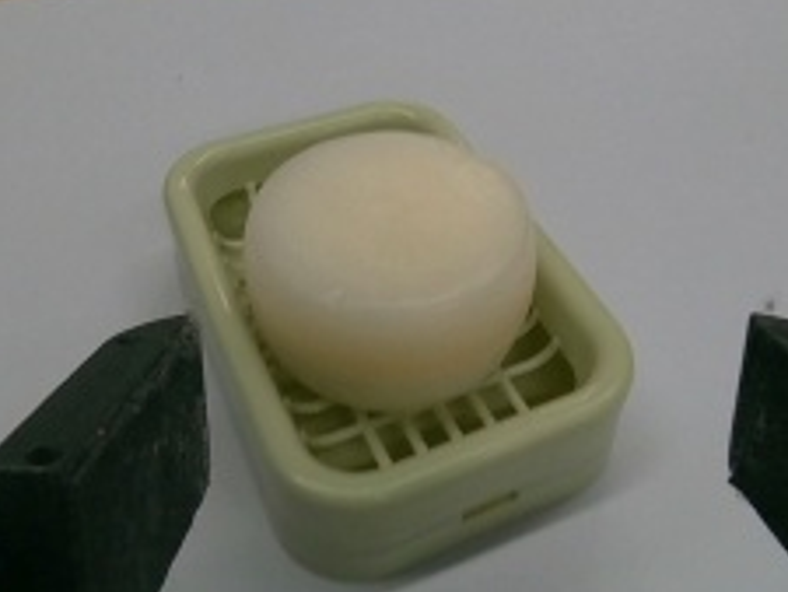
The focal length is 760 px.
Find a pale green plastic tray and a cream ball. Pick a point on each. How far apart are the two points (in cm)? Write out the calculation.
Pale green plastic tray: pixel (386, 485), depth ~ 14.4 cm
Cream ball: pixel (390, 243), depth ~ 16.1 cm
Offset in the image plane ~ 4.8 cm
Depth offset = 16.1 - 14.4 = 1.7 cm
Straight-line distance = sqrt(offset in the image plane**2 + depth offset**2) = sqrt(4.8**2 + 1.7**2) = 5.1 cm
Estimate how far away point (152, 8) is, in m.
0.328
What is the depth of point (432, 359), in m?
0.156
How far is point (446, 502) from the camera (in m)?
0.153
